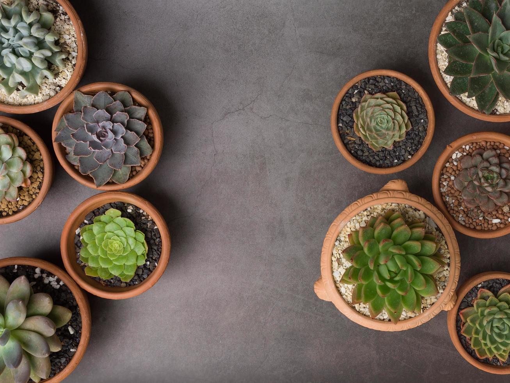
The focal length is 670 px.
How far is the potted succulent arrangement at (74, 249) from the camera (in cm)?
63.4
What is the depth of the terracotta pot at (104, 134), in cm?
62.9
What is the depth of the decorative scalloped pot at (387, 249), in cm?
61.1
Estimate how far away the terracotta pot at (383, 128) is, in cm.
63.7
